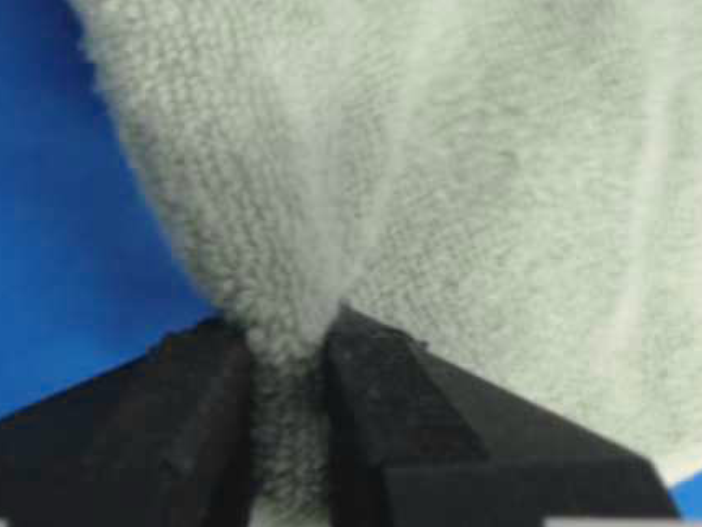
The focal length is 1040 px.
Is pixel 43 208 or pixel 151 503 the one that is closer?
pixel 151 503

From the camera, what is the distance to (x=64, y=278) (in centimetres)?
25.1

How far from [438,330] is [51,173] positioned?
10.1 cm

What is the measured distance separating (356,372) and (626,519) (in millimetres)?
48

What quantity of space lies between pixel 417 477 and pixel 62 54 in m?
0.177

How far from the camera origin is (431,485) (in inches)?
3.62

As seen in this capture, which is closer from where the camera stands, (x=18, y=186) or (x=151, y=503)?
(x=151, y=503)

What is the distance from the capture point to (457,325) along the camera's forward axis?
214 mm

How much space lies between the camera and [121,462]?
9.5 cm

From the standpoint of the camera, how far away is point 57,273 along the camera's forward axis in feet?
0.823

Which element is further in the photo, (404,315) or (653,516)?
(404,315)

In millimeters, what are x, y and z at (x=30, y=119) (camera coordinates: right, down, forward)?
(-76, -34, 242)

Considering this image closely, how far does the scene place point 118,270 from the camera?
25.0cm

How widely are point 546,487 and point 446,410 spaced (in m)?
0.021

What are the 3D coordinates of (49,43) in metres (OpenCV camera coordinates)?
(-0.070, -0.051, 0.238)

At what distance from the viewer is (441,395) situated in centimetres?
11.8

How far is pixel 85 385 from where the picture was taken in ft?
0.379

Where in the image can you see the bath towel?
(498, 136)
